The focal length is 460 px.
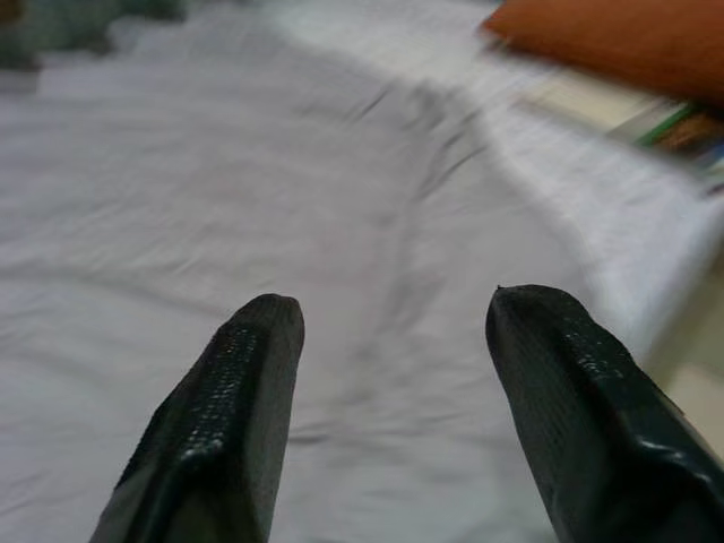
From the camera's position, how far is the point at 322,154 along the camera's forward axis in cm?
55.8

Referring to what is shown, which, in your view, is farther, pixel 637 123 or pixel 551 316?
pixel 637 123

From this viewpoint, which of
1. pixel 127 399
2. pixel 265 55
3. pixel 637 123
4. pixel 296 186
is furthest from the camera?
pixel 265 55

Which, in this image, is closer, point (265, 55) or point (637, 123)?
point (637, 123)

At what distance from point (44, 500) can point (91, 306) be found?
0.164 meters

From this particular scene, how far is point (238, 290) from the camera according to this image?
40.8cm

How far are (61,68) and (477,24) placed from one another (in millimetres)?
749

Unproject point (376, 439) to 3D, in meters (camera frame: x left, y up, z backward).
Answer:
(-0.008, -0.095, -0.260)

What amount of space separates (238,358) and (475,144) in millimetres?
493

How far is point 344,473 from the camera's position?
245mm

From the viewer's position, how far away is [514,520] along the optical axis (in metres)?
0.237

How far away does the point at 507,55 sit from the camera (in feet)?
2.541

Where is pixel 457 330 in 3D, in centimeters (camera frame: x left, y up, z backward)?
(-6.6, -4.1, -32.0)

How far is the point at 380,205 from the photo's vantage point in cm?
47.6

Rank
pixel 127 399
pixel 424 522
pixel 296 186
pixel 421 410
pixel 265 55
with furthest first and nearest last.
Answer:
pixel 265 55
pixel 296 186
pixel 127 399
pixel 421 410
pixel 424 522

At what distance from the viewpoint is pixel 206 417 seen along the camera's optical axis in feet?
0.198

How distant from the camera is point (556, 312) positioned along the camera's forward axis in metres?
0.078

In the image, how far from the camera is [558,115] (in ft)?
2.054

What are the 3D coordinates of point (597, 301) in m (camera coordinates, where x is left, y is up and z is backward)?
(-0.217, -0.027, -0.420)

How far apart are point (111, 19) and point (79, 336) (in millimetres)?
723

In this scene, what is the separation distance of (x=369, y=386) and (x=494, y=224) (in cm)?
18.6

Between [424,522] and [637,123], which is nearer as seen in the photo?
[424,522]

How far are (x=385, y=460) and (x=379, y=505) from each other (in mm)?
24
